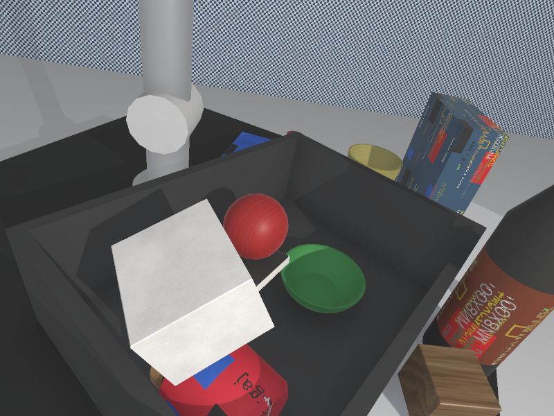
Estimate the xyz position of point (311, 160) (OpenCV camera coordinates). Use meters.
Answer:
(0.053, -0.074, 0.553)

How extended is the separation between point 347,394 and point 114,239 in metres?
0.288

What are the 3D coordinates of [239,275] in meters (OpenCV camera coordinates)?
(-0.025, 0.044, 0.232)

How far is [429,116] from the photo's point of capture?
1.862ft

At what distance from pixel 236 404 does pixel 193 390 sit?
0.116 feet

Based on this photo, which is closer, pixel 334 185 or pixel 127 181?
pixel 334 185

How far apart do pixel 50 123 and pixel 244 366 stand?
7.882ft

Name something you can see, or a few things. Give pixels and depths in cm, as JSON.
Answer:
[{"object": "bowl", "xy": [323, 279], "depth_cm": 47.1}, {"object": "box", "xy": [451, 152], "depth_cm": 47.6}, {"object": "cube", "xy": [446, 383], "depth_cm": 32.0}]

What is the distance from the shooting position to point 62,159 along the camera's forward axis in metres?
0.606

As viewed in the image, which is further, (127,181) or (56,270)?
(127,181)

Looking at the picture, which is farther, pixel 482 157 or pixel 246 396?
pixel 482 157

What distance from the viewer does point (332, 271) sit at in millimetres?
477

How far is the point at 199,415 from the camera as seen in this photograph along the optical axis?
10.17 inches

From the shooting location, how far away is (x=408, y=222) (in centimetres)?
48.1

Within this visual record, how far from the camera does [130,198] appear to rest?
365 millimetres

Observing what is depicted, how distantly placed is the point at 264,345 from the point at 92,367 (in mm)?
176

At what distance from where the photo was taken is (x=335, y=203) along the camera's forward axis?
1.809 ft

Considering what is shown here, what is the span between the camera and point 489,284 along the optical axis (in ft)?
1.079
